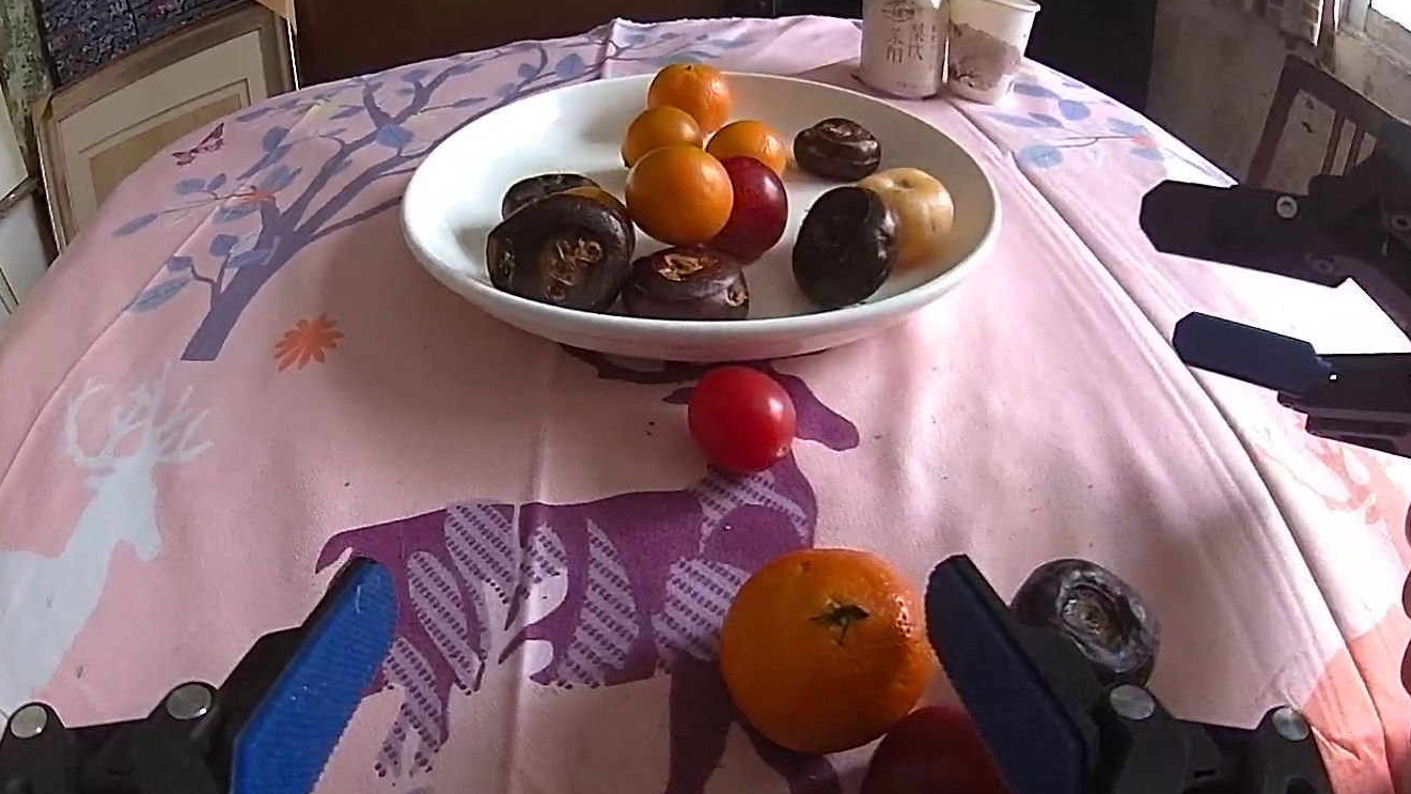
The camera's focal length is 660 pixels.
Q1. What's the depth of the paper cup in this frame?
A. 22.6 inches
B. 35.0 inches
C. 14.6 inches
D. 54.2 inches
A1. C.

Q2. Depth of the white bowl from the viewer?
A. 13.6 inches
B. 19.6 inches
A2. A.

Q3. Please tell me the depth of the small red tomato at [742, 419] as seen from the camera.
A. 3.2 inches
B. 14.7 inches
C. 6.8 inches
D. 1.5 inches
A3. C.

Q4. Measure the width of the small red tomato at [742, 419] from the image.
A. 3.0 inches
B. 1.9 inches
C. 1.2 inches
D. 4.8 inches
A4. C.

Q5. How far do you reckon the small red tomato at [742, 419] is from the dark round fruit at [849, 236]?
A. 7.7 inches
B. 3.2 inches
C. 5.0 inches
A5. B.

